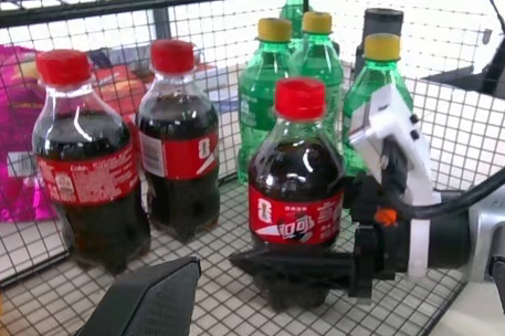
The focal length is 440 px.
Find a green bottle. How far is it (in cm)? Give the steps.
Pixel: (270, 64)
Opposite edges: (237, 162), (286, 20)
Size in the image = √((286 − 237)² + (162 − 20)²) = 150 px
True size ≈ 13.7 cm
Distance from the camera = focal length × true size ÷ size in the image = 440 × 13.7 ÷ 150 = 40.2 cm
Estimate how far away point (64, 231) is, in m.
0.301
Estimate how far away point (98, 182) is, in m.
0.280
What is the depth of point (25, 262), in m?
0.338
